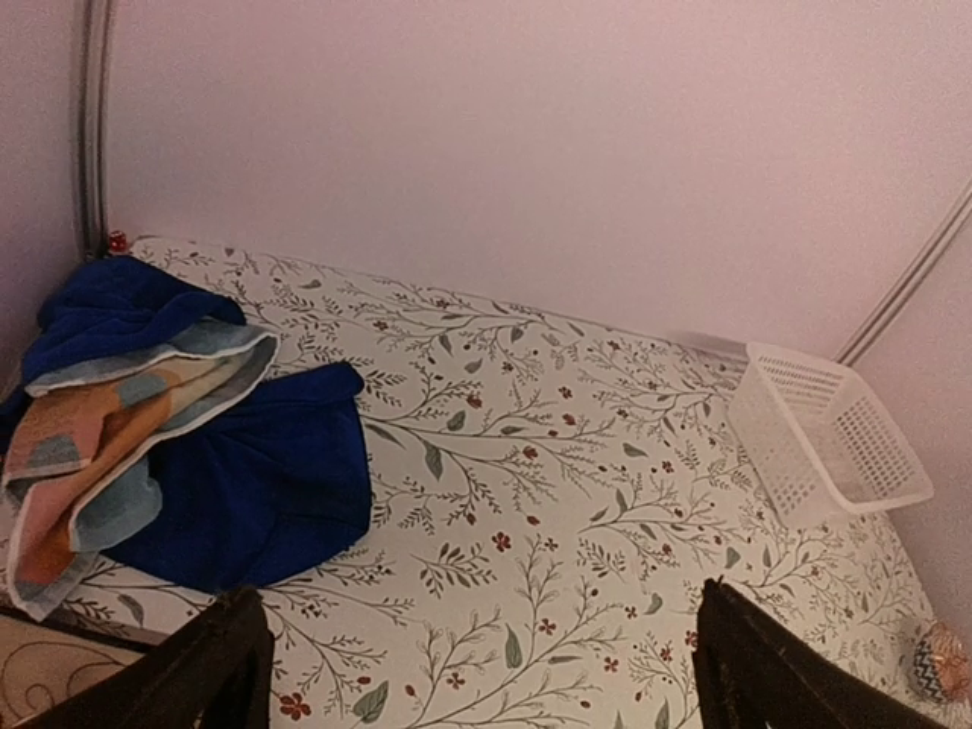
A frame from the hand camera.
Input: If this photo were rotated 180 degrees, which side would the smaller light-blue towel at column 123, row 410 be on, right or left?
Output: right
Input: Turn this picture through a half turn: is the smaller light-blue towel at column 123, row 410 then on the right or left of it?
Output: right
